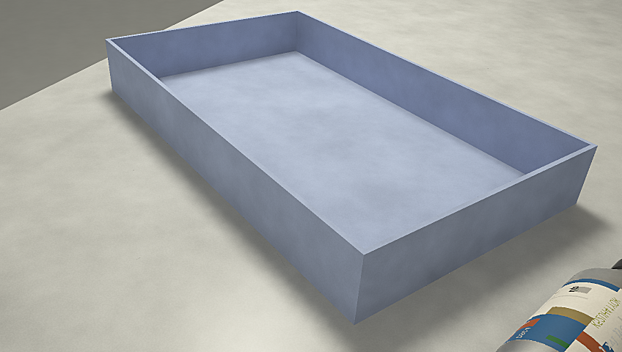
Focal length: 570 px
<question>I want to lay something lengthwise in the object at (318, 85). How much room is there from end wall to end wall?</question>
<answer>0.374 m.</answer>
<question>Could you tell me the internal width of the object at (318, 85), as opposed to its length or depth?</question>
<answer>0.223 m.</answer>
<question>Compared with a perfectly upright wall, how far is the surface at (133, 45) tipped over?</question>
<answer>0°.</answer>
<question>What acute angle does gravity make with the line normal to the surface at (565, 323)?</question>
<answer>14°.</answer>
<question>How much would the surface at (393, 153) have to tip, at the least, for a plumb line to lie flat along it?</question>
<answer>90°.</answer>
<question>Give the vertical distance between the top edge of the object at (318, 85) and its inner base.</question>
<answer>0.049 m.</answer>
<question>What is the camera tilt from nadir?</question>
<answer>58°.</answer>
